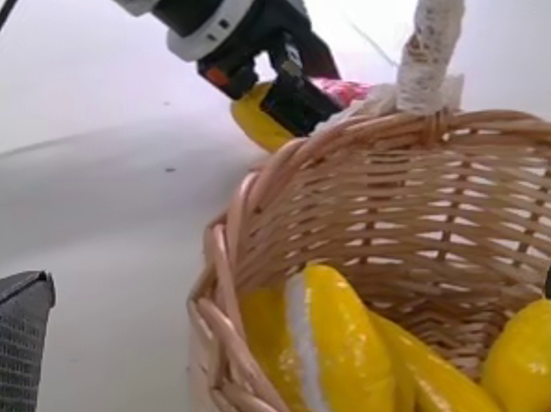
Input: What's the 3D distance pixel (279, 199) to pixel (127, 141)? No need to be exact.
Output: 200 mm
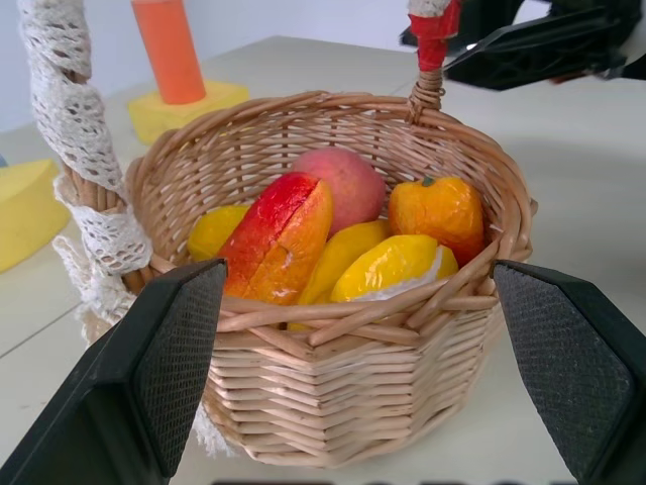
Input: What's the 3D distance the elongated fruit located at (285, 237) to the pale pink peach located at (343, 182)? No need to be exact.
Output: 77 mm
